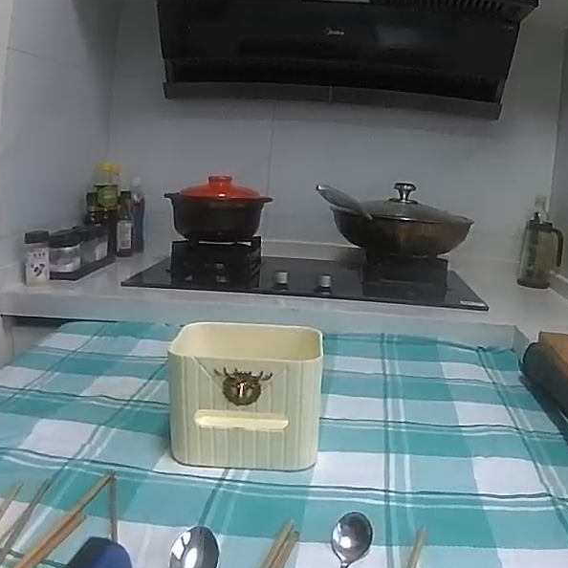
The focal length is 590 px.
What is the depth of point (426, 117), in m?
1.465
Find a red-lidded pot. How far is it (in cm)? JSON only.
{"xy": [217, 207], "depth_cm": 120.6}
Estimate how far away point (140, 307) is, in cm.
103.1
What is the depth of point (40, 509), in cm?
48.1
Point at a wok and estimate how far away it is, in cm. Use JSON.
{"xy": [399, 226], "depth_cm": 117.2}
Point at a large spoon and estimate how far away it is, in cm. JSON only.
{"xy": [193, 561], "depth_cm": 42.7}
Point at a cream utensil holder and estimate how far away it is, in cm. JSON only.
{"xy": [247, 393], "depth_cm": 57.6}
